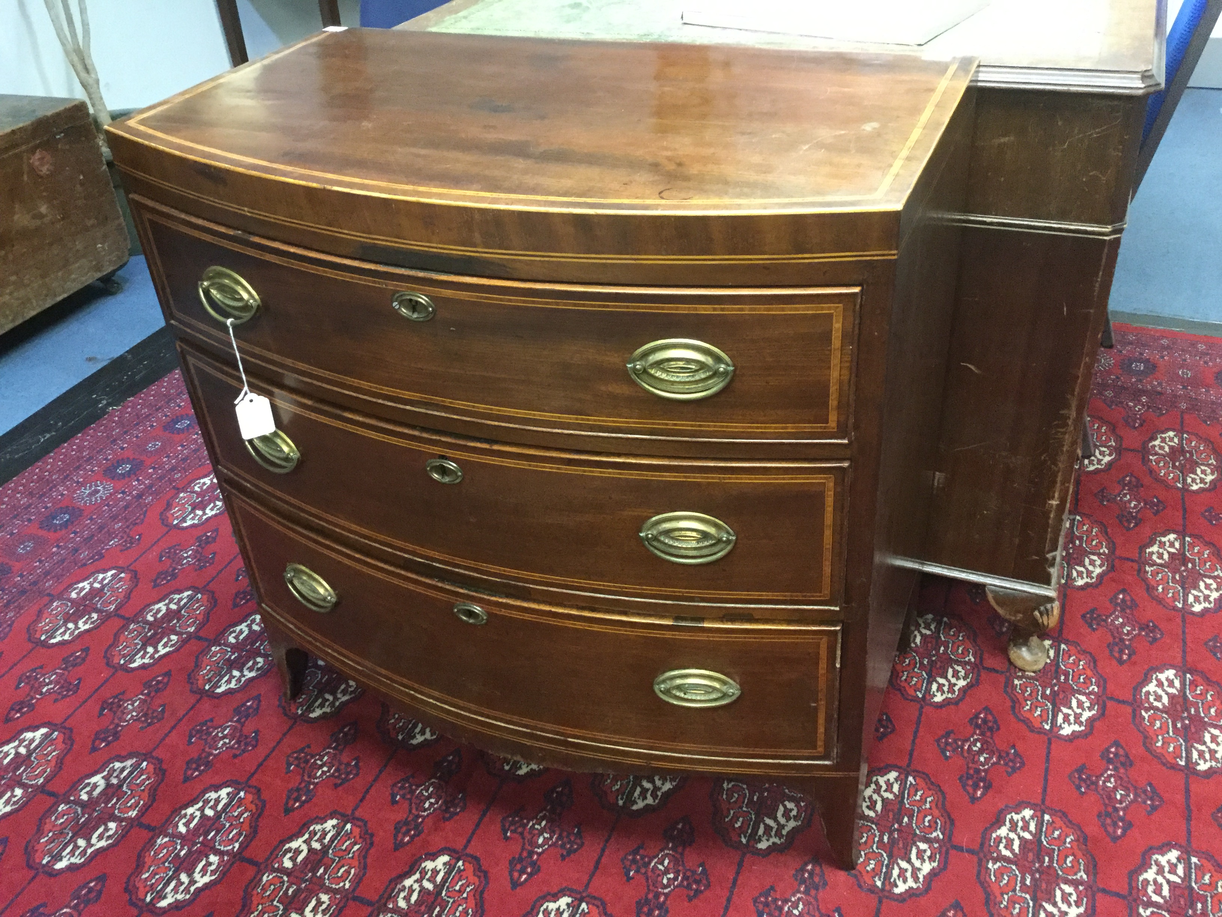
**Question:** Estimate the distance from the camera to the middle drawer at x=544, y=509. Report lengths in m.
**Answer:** 1.74

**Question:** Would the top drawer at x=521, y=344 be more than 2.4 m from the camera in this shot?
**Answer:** Nope.

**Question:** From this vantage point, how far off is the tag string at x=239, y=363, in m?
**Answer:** 1.83

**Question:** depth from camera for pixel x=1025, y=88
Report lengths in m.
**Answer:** 1.83

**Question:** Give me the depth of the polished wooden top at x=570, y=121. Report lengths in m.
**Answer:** 1.72

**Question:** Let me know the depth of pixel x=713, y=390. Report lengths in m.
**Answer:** 1.59

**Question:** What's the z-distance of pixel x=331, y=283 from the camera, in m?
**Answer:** 1.67

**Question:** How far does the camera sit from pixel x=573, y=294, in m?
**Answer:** 1.56

